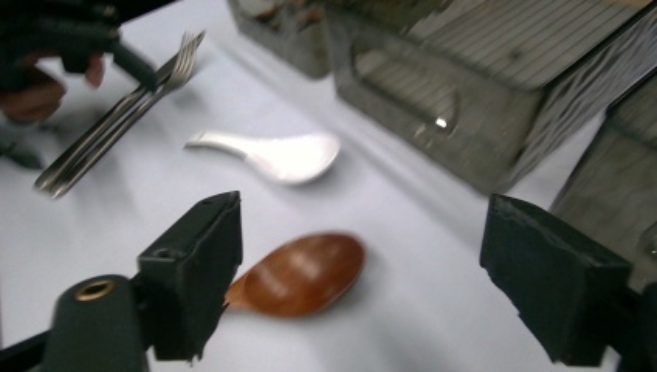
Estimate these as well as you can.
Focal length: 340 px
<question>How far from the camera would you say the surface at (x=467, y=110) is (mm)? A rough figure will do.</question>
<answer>164 millimeters</answer>
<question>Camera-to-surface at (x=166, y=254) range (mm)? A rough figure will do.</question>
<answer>64 millimeters</answer>
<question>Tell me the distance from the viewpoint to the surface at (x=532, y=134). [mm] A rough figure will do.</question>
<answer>153 millimeters</answer>
